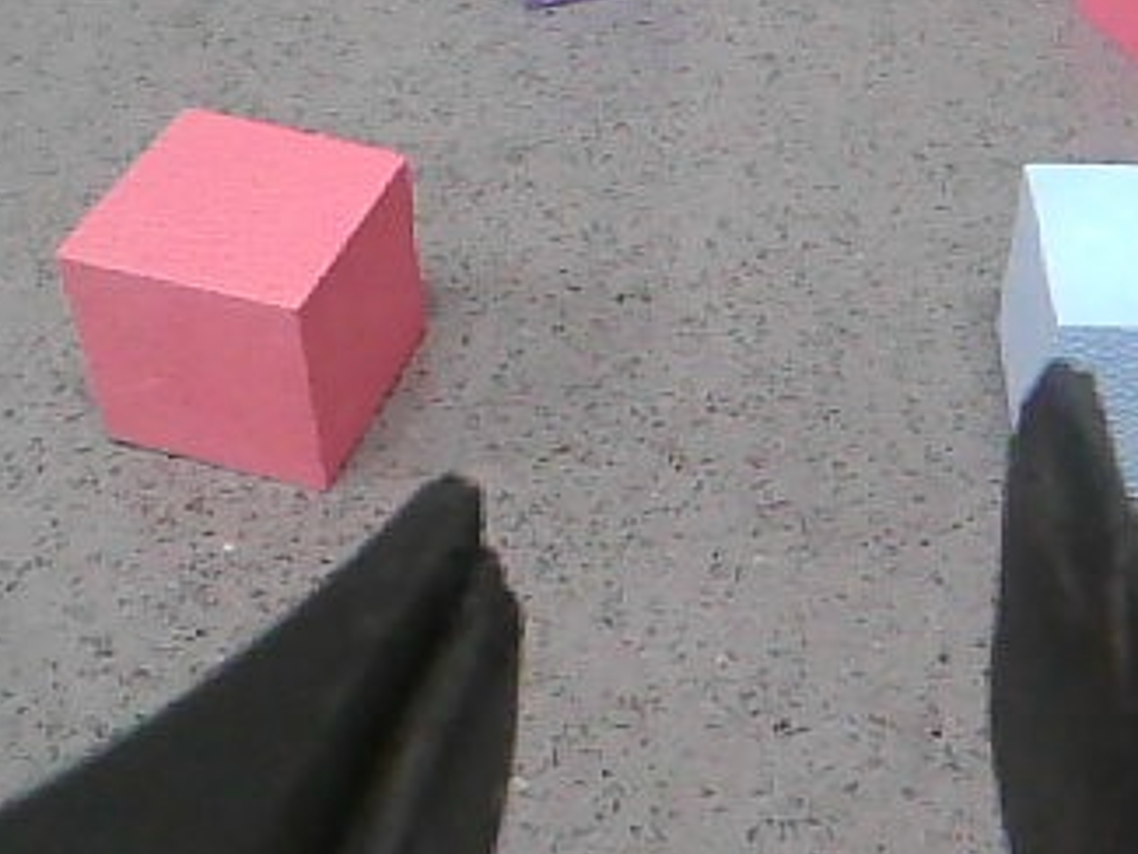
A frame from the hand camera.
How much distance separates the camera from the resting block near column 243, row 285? Roughly 15 inches
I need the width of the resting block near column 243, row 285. Roughly 4 inches
